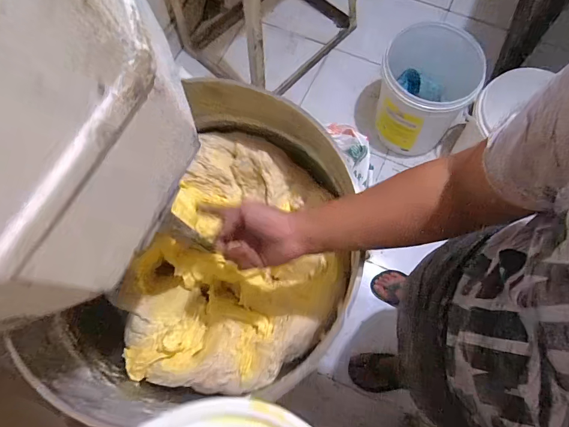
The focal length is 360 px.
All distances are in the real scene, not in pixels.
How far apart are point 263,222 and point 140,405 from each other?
0.31 meters

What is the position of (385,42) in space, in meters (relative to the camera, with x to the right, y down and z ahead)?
(0.459, -0.764, 1.561)

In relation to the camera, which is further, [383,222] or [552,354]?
[383,222]

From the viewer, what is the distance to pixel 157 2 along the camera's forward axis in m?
1.51

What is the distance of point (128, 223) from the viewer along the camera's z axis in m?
0.37

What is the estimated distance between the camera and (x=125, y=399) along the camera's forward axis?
51.0 cm

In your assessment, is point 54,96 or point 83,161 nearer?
point 54,96

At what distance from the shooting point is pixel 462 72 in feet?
3.98

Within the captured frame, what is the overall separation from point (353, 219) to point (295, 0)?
163.9cm

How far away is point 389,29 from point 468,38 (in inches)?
23.06

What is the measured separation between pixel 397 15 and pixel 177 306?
1.55 metres

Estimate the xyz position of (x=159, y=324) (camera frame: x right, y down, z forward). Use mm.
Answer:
(-193, 174, 595)

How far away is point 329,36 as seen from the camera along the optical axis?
5.205ft

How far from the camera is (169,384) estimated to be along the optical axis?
569 millimetres

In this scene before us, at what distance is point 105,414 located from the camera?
45.0 centimetres

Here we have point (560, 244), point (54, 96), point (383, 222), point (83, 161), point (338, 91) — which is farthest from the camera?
point (338, 91)

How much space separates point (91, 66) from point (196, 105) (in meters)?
0.36

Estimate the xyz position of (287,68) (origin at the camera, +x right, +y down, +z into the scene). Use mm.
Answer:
(22, -647, 1615)

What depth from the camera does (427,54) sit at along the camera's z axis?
46.01 inches

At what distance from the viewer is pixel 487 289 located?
12.00 inches

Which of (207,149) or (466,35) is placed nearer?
(207,149)

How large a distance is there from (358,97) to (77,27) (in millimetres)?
1400

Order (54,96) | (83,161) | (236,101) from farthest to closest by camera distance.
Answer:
1. (236,101)
2. (83,161)
3. (54,96)
